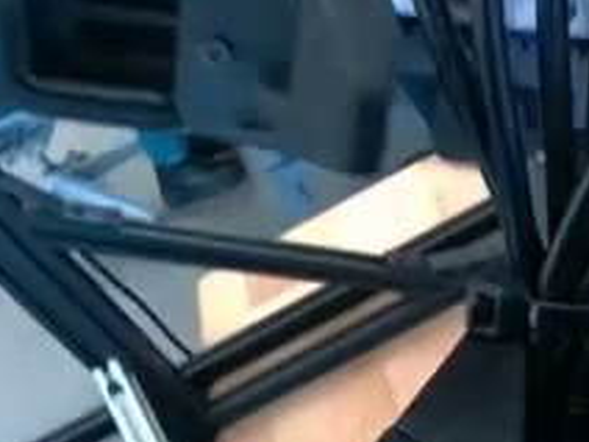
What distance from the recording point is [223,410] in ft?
2.37

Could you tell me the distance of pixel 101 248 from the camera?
61.4cm

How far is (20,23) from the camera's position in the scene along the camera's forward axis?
17.5cm

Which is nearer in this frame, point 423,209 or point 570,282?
point 570,282

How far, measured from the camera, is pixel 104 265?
72.0 centimetres

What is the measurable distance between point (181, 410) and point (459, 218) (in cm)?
26.0

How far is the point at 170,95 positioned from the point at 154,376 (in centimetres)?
54.0

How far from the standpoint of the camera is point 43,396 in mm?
2351

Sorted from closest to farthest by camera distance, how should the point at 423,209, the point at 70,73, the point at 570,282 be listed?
the point at 570,282
the point at 70,73
the point at 423,209

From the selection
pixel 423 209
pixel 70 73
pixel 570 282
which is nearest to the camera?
pixel 570 282

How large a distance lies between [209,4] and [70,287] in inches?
19.64

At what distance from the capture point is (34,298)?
0.63m

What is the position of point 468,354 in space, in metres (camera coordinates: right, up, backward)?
(0.018, -0.014, -0.091)

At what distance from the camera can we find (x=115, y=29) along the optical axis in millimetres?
175

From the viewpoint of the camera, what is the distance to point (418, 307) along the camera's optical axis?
0.69 meters

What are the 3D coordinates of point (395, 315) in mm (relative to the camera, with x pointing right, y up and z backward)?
(79, -72, -696)

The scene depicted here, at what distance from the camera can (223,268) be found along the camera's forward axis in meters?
0.63

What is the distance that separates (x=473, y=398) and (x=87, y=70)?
122 mm

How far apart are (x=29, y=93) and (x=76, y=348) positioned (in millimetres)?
501

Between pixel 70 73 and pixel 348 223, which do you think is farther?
pixel 348 223

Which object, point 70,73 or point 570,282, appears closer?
point 570,282

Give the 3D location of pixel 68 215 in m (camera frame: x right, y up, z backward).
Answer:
(-0.139, 0.004, -0.610)

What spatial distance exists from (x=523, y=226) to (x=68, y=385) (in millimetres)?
2325
